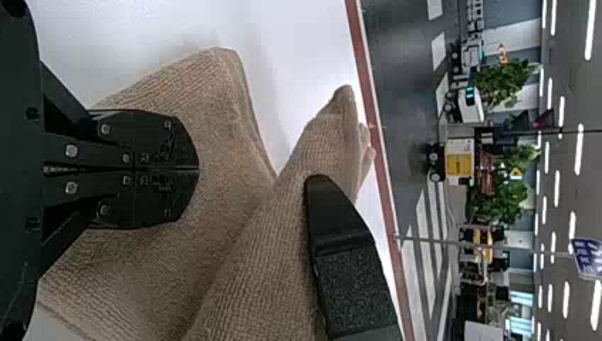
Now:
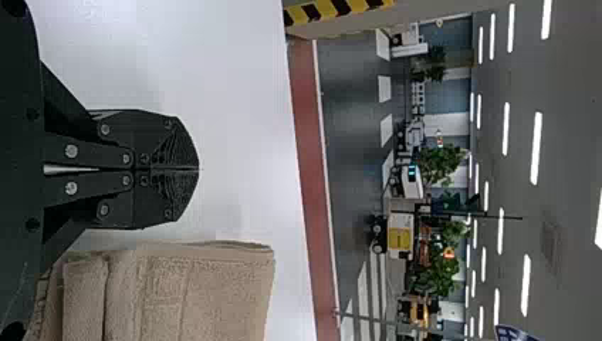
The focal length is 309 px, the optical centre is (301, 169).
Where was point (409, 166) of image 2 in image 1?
[467, 89]
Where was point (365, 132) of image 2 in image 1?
[414, 56]
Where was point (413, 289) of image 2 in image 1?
[476, 219]
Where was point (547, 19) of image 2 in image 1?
out of view
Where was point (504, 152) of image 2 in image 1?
[587, 56]
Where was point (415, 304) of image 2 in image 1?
[478, 232]
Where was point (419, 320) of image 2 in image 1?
[483, 246]
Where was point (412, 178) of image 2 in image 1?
[471, 101]
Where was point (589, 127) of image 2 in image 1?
out of view
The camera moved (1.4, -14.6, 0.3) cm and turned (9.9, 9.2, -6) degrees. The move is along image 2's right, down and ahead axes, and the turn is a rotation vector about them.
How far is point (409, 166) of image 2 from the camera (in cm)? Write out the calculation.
Match in image 1: (467, 89)
Lens distortion: small
With the camera's turn undone = (467, 89) rotated by (-9.9, -9.2, 6) degrees = (409, 161)
Parallax in y = 161 - 166 = -5 px, too small to triangulate
Estimated depth: about 720.2 cm
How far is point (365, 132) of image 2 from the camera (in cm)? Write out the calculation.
Match in image 1: (414, 56)
Lens distortion: small
With the camera's turn undone = (414, 56) rotated by (-9.9, -9.2, 6) degrees = (364, 126)
Parallax in y = 126 - 132 = -6 px, too small to triangulate
Estimated depth: about 504.7 cm
